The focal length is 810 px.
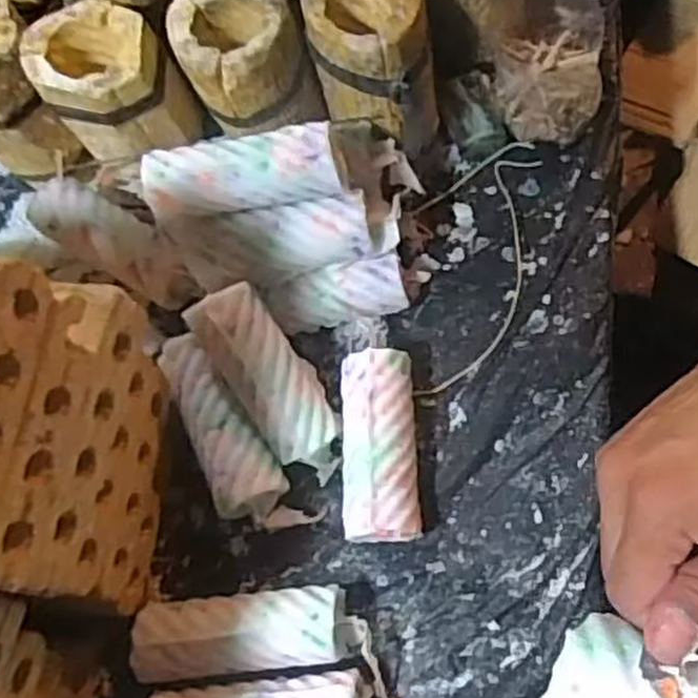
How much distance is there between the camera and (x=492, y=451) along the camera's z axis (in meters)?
0.617

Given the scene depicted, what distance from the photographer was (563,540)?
58.1cm

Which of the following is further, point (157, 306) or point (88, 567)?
point (157, 306)

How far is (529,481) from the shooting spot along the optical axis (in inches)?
23.79

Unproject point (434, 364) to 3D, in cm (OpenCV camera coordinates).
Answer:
(7.5, 1.3, 66.1)

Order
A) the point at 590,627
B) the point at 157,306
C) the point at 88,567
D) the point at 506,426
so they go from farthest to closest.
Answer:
the point at 157,306 → the point at 506,426 → the point at 88,567 → the point at 590,627

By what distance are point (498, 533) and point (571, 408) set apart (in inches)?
4.43

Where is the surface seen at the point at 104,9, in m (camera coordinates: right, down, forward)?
(-0.173, -0.255, 0.663)

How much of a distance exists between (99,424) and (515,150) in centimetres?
40.3

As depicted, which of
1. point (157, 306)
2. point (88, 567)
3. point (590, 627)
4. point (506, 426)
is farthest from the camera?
point (157, 306)

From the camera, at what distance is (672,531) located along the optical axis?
0.272 m

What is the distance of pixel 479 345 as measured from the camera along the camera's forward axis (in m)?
0.655

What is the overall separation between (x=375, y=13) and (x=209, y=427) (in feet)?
1.130

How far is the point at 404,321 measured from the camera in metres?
0.674

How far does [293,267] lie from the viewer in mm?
637

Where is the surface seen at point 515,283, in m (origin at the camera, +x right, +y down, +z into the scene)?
(0.144, -0.055, 0.664)

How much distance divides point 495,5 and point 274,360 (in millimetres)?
341

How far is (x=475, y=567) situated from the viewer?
593 mm

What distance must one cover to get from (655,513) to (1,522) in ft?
1.108

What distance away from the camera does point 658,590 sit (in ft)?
0.928

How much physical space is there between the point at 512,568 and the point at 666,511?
1.085 ft

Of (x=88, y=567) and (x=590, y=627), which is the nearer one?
(x=590, y=627)
